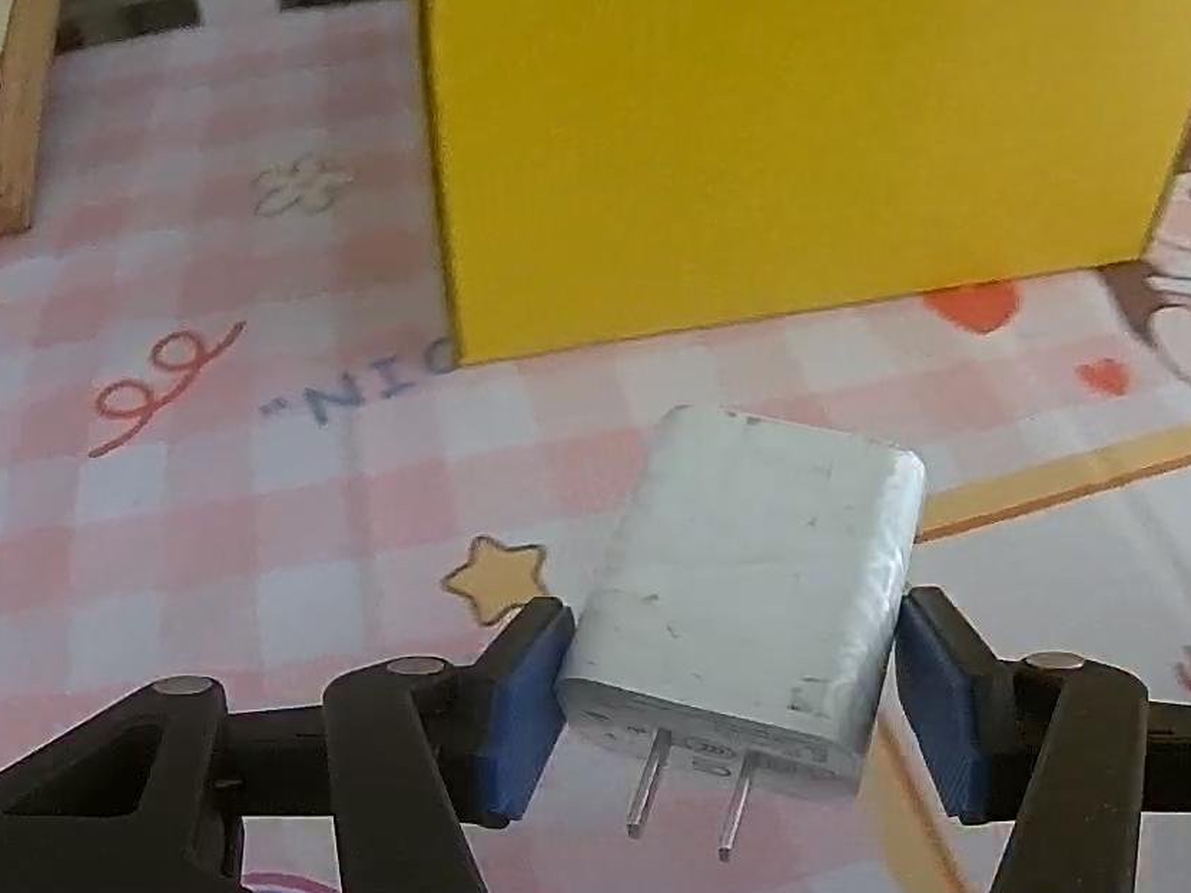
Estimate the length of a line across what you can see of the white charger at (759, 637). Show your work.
True size: about 3.9 cm
Edge pixels: (588, 597), (886, 668)
Size in the image = sqrt((886 - 588)^2 + (668 - 597)^2) = 306 px
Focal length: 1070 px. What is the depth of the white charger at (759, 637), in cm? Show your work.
Depth = focal length * true size / size in the image = 1070 * 3.9 / 306 = 13.6 cm
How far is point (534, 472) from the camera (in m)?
0.28
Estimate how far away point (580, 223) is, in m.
0.28
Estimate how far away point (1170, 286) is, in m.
0.36
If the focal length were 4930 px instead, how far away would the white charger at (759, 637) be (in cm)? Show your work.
Depth = focal length * true size / size in the image = 4930 * 3.9 / 306 = 62.8 cm
